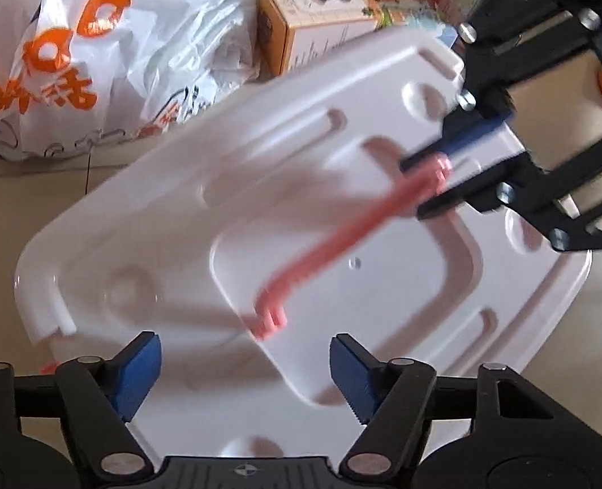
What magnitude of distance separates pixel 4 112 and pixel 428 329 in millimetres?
327

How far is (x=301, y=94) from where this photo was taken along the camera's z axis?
0.200 metres

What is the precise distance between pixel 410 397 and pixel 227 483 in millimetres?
46

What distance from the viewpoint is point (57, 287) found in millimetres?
160

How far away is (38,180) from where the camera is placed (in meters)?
0.327

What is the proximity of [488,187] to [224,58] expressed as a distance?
0.280m

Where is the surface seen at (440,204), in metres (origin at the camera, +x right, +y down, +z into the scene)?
(0.060, -0.017, 0.173)

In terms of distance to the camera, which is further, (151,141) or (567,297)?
(151,141)

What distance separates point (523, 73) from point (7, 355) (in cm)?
39.7

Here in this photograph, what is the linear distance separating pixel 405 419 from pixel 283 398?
0.325ft

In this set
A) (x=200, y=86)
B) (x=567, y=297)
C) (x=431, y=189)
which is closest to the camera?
(x=431, y=189)

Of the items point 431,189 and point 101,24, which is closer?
point 431,189

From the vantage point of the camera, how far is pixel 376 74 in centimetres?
21.3

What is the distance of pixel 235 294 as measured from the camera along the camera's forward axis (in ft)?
0.572

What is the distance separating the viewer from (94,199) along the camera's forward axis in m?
0.172

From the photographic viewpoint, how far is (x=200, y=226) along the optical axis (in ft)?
0.585

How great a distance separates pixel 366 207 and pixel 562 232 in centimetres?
9.2

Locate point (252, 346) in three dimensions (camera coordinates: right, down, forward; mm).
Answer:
(-20, 42, 169)

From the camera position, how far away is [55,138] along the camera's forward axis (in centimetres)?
28.1

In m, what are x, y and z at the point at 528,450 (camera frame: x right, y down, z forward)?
(0.042, 0.036, 0.061)

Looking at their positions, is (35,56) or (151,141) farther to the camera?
(151,141)

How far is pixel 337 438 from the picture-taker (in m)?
0.165

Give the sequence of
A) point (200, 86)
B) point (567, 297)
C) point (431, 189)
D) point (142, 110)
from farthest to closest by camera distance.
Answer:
point (200, 86)
point (142, 110)
point (567, 297)
point (431, 189)
